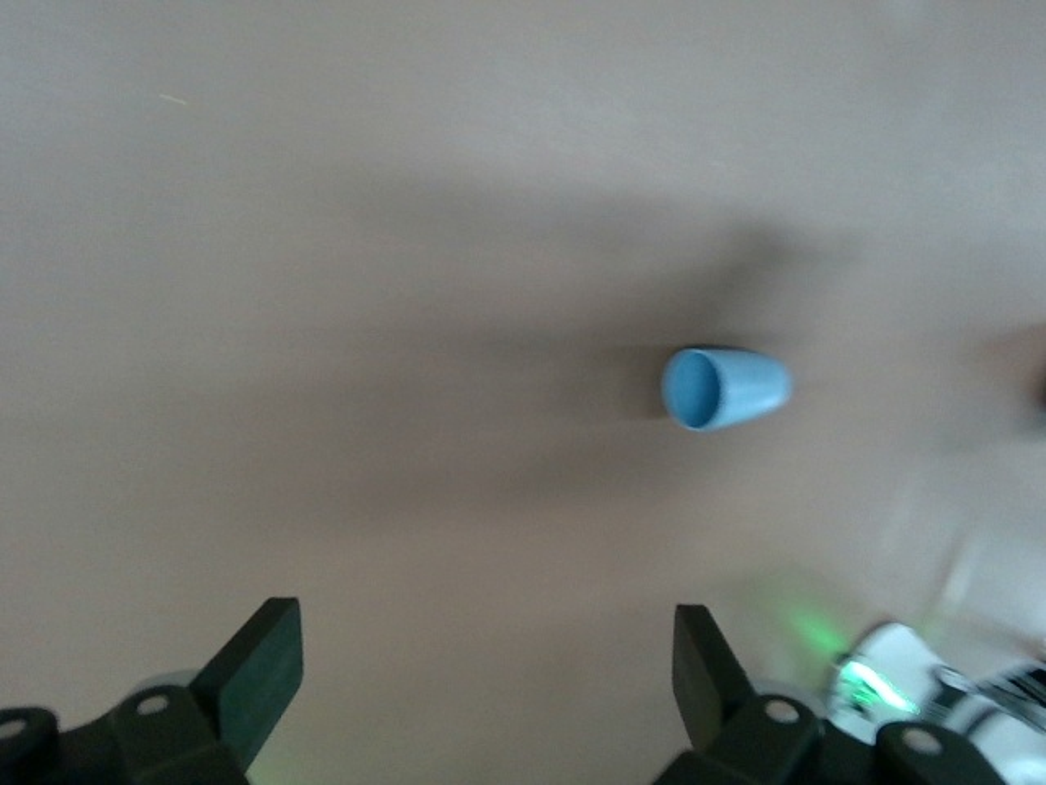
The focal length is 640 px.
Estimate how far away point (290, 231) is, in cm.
44.5
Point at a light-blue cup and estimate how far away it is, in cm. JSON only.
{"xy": [713, 388], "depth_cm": 63.1}
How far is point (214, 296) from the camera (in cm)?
43.9
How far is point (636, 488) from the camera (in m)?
0.68
